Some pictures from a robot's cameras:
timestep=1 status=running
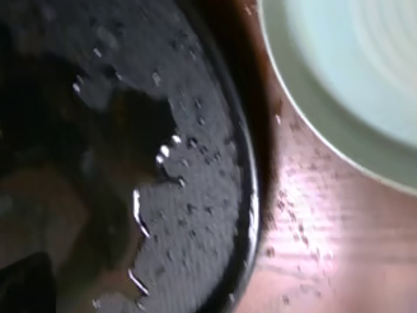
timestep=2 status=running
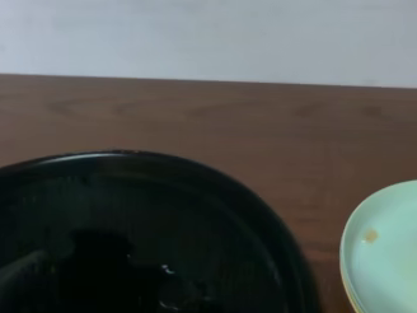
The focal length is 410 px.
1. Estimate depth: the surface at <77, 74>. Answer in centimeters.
Around 66.2cm.
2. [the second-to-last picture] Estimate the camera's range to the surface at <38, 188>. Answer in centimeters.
About 29.7cm from the camera.
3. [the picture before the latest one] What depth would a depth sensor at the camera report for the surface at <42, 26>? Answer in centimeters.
Looks like 24.2cm.
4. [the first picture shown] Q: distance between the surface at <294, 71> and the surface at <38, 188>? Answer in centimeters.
Roughly 19.9cm in a straight line.
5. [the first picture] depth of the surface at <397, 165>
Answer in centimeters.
18.6cm, roughly.
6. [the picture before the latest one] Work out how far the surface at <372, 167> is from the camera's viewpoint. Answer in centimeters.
Around 18.6cm.
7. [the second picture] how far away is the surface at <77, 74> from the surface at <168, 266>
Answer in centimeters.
roughly 44.5cm
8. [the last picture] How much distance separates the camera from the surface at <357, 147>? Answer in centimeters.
The surface at <357, 147> sits about 42.7cm away.
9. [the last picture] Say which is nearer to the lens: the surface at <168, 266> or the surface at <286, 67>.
The surface at <168, 266>, I think.
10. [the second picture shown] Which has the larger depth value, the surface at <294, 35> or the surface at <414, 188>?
I'd go with the surface at <294, 35>.
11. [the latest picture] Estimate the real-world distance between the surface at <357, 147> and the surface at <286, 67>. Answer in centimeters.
Best guess: 21.0cm.
